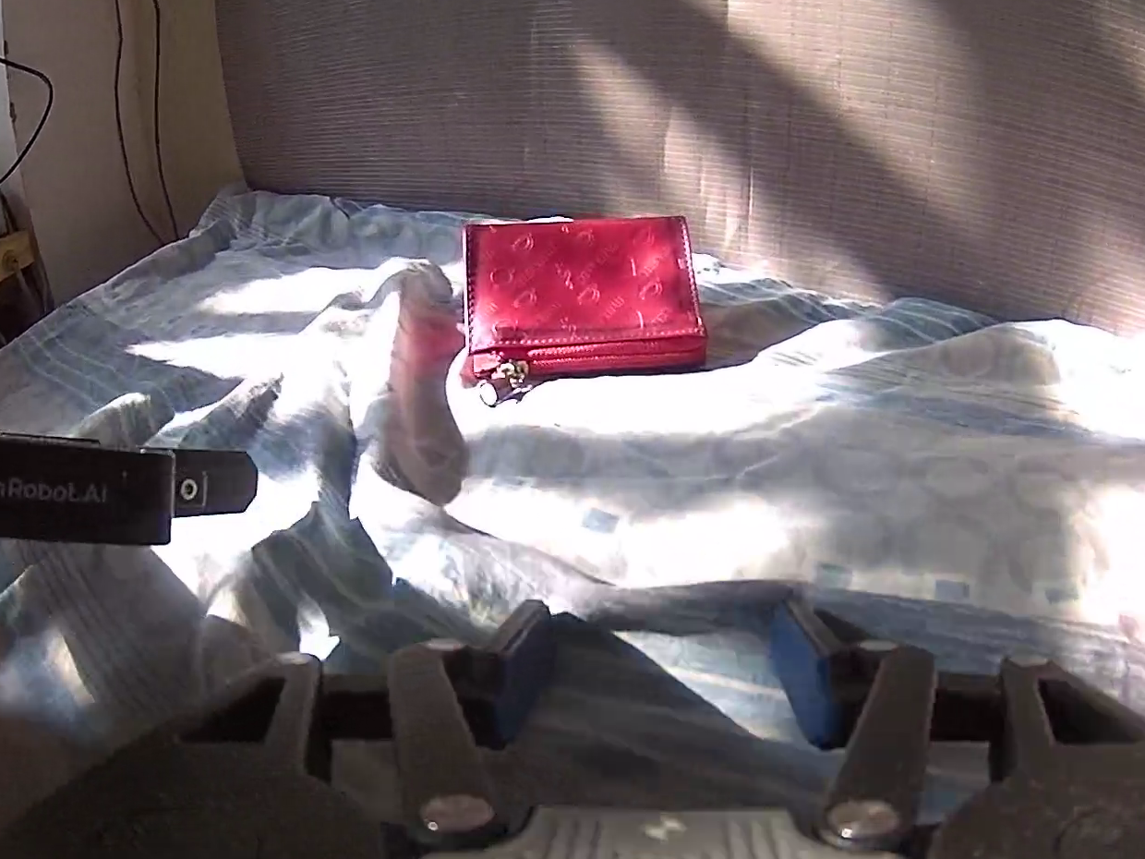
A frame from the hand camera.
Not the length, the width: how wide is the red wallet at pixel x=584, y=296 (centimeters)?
Close to 9.0 centimeters.

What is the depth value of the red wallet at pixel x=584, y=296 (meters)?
About 0.255 meters from the camera.

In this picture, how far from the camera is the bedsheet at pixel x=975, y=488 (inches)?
Roughly 7.8 inches from the viewpoint.

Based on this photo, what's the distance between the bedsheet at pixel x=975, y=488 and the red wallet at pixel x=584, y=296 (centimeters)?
Around 15.8 centimeters.

